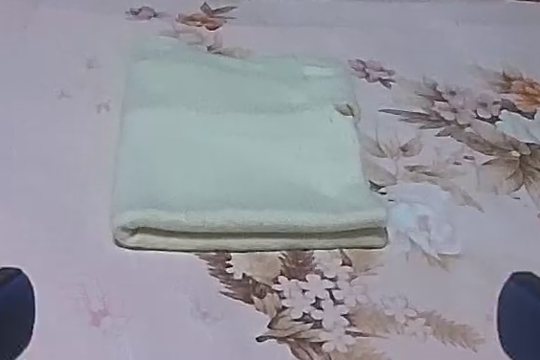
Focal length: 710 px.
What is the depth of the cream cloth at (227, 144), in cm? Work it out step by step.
Real span ~ 18.2 cm
Endpoints: (117, 144), (360, 144)
Apparent span = 360 - 117 = 243 px
Depth = focal length * real span / apparent span = 710 * 18.2 / 243 = 53.2 cm
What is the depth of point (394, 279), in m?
0.448
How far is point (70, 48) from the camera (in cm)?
72.0
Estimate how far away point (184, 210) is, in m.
0.463
